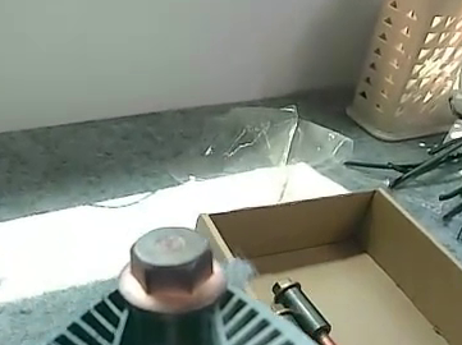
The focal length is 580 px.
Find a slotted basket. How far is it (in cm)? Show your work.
Pixel: (444, 30)
Edge pixels: (370, 42), (460, 71)
Apparent size = sqrt((460 - 370)^2 + (71 - 42)^2) = 95 px
Physical size ≈ 9.5 cm
Depth = focal length * physical size / apparent size = 580 * 9.5 / 95 = 58.0 cm
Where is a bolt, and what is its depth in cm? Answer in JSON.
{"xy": [172, 272], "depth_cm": 10.8}
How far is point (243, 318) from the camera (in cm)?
10.5
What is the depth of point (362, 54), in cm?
67.6
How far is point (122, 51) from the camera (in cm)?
52.0
